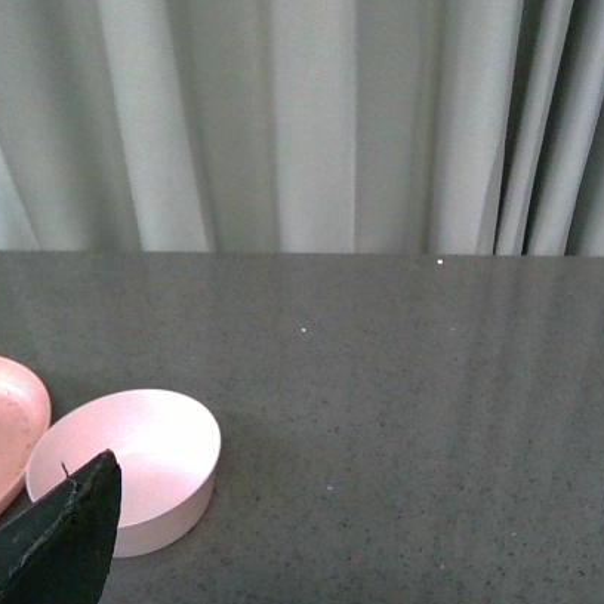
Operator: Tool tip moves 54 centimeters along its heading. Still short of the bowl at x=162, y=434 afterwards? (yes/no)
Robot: no
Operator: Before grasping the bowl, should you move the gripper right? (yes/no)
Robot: no
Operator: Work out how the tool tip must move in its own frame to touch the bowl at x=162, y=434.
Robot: left: 12.0 centimeters, down: 20.4 centimeters, forward: 25.7 centimeters
